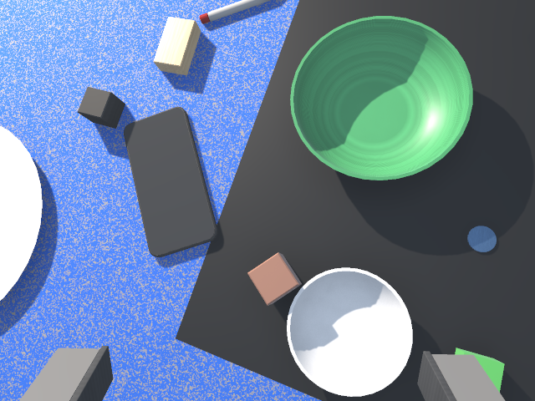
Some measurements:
How far is the fingertip position from the block at pixel 101,107?
A. 377 mm
B. 815 mm
A
side-to-side offset of the coin from fingertips
A. right 198 mm
B. left 198 mm
A
The block at pixel 274,278: nearer than 100 mm to the end effector's fingertips?
A. Yes
B. No
B
Could you estimate how far the phone is from the fingertips of the gripper?
A. 314 mm
B. 148 mm
C. 70 mm
D. 33 mm
A
Lining up with the pen — what's the left/right and up/down move for the gripper?
A. right 45 mm, then up 151 mm
B. right 45 mm, then down 151 mm
C. left 45 mm, then down 151 mm
D. left 45 mm, then up 151 mm
D
How much more must the gripper move forward for its fingers to be level with the block at pixel 177,45?
A. 362 mm
B. 649 mm
A
alignment move for the bowl at pixel 381,98?
A. right 116 mm, then down 61 mm
B. left 116 mm, then up 61 mm
C. left 116 mm, then down 61 mm
D. right 116 mm, then up 61 mm
D
